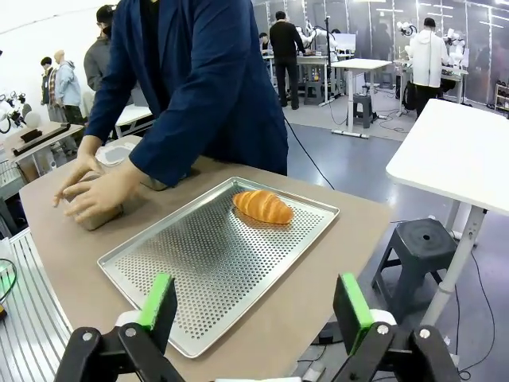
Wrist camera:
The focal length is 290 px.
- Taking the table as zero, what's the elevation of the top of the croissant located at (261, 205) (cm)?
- about 4.9 centimeters
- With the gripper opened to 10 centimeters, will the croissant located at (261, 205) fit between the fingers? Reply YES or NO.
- YES
